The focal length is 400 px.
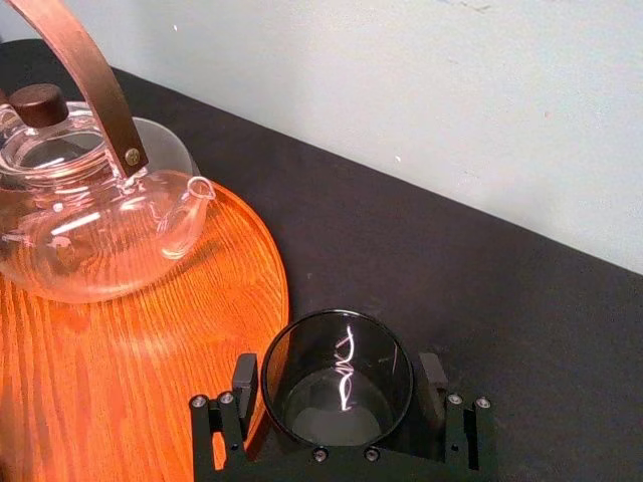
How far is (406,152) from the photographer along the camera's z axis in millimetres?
346

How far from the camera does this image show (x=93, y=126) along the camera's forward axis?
0.242m

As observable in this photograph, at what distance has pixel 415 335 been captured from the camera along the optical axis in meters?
0.248

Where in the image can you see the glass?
[337, 401]

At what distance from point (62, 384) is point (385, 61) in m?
0.311

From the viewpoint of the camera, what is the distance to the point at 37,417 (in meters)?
0.216

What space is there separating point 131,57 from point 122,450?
20.46 inches

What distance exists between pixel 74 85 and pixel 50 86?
1.225 ft

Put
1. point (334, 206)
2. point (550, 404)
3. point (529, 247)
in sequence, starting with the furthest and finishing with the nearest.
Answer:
point (334, 206) → point (529, 247) → point (550, 404)

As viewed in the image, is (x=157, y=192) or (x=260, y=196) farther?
(x=260, y=196)

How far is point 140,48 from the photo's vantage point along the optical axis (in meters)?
0.510

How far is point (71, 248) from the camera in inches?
9.13

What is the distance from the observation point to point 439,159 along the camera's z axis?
32.9 cm

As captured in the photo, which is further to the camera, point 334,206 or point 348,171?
point 348,171

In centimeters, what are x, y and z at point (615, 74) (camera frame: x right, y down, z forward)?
(16.6, -9.8, 22.3)

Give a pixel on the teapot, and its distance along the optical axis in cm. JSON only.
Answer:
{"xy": [90, 220], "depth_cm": 22.9}

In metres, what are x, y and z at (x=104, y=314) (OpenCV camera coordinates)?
(-0.146, 0.045, 0.262)

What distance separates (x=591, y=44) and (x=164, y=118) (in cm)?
41.6

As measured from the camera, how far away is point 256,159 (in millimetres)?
396
